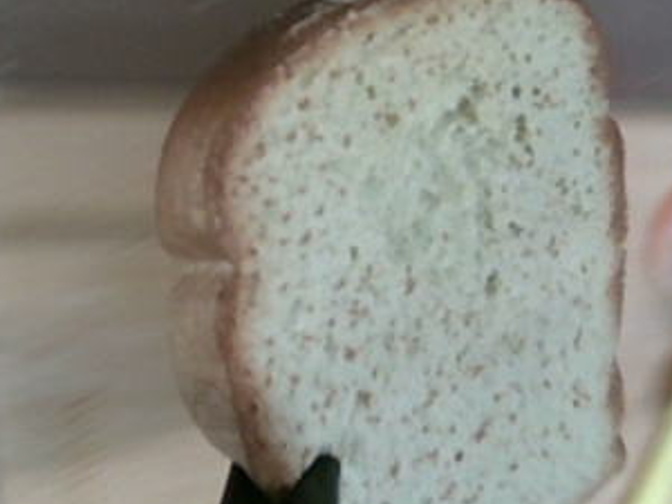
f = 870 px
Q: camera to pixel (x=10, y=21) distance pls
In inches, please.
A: It's about 8.0in away.
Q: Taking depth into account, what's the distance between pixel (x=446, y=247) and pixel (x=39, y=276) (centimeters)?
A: My estimate is 11.9cm.
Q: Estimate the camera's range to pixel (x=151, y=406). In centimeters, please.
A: Roughly 25.9cm.
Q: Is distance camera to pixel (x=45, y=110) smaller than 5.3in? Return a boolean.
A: False
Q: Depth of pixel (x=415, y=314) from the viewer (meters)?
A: Roughly 0.156m.
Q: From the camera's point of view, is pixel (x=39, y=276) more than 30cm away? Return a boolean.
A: False
